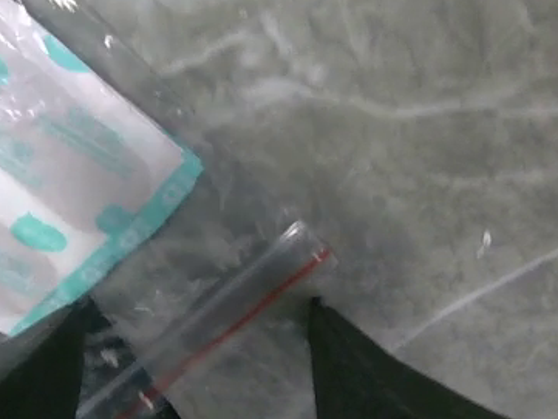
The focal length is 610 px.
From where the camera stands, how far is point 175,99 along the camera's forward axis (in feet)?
0.418

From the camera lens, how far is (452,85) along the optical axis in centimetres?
13.0

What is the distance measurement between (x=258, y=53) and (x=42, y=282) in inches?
2.82

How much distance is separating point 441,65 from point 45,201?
0.088m

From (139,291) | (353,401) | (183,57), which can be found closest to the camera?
(353,401)

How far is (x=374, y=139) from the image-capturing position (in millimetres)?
133

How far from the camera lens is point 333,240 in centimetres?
14.2

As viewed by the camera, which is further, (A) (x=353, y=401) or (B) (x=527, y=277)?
(B) (x=527, y=277)

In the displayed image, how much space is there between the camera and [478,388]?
0.161m

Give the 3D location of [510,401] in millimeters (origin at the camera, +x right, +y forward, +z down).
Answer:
(61, 164, 51)

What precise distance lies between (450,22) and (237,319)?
8.1cm

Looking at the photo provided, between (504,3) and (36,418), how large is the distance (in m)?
0.118

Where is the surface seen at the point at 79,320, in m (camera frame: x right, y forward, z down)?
(-0.046, 0.135, 0.026)

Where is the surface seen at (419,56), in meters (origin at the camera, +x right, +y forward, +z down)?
(0.028, 0.127, -0.031)

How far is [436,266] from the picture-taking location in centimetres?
14.6

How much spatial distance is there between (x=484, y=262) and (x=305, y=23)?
6.9cm

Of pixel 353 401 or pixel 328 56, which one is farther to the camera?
pixel 328 56

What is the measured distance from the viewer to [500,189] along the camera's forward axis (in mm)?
140

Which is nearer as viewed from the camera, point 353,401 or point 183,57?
point 353,401

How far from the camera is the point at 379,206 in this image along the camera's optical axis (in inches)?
5.50

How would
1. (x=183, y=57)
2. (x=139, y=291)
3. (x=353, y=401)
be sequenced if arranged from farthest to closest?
(x=139, y=291)
(x=183, y=57)
(x=353, y=401)

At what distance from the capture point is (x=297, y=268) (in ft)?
0.474

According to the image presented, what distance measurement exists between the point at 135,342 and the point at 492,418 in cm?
9.4
